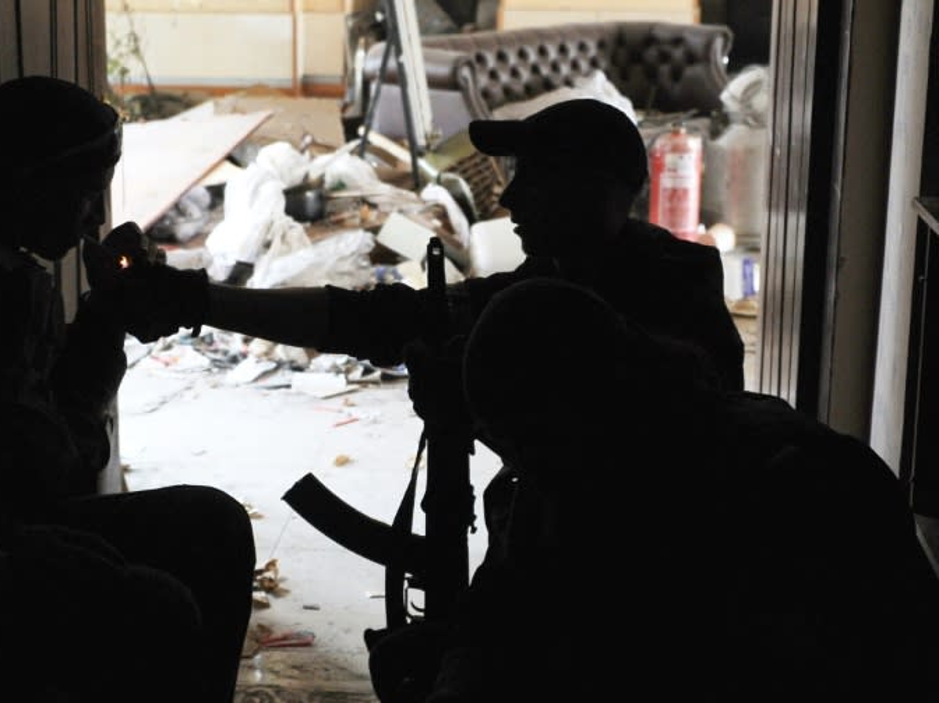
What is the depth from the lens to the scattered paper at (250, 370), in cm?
703.1
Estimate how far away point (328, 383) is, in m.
6.789
